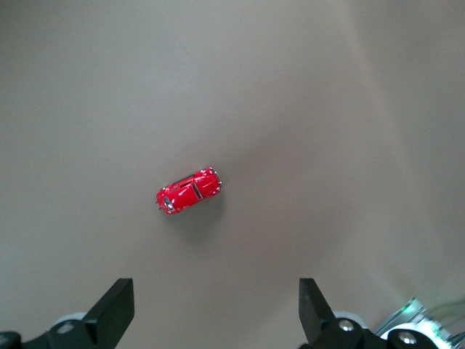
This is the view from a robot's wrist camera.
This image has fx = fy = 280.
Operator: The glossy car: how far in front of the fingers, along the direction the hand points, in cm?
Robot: 29.9 cm
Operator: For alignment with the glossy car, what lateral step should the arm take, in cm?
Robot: left by 4.5 cm
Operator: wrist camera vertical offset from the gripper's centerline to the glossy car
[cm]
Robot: up by 2.3 cm
